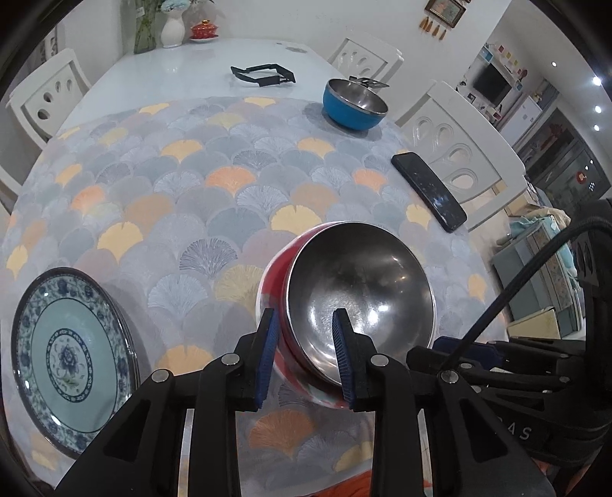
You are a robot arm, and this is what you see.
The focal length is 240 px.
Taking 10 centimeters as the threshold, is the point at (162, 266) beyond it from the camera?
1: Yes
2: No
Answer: 1
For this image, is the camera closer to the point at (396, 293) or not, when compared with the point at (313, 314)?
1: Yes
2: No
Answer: 2
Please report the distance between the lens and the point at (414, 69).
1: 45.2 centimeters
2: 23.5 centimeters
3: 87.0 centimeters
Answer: 1
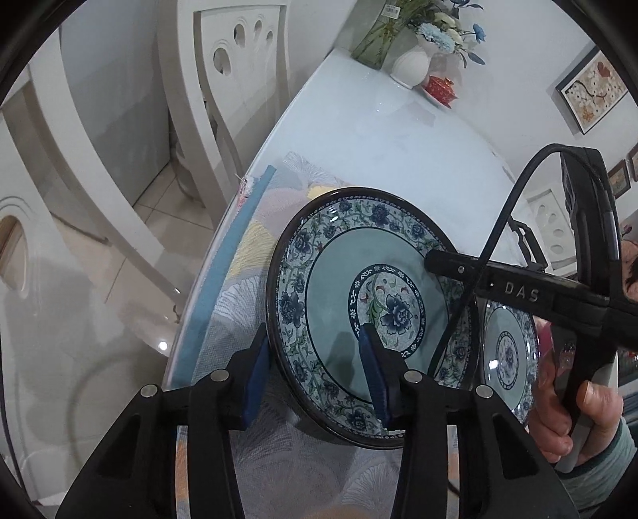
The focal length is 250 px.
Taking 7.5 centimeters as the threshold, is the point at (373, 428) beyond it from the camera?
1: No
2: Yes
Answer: 2
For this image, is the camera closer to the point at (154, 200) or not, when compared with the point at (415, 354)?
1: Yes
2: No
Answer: 2
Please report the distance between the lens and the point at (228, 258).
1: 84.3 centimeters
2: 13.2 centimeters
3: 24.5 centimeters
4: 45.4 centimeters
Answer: 2
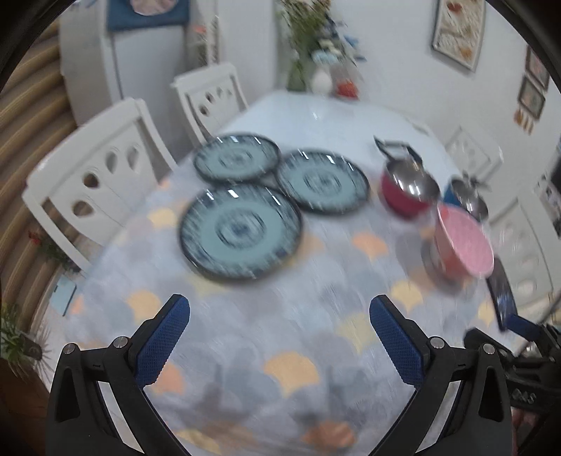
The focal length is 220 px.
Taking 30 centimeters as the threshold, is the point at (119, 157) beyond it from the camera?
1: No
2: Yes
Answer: 2
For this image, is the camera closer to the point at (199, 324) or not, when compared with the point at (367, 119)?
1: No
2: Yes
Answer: 2
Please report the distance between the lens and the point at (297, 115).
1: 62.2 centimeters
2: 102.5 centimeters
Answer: 1
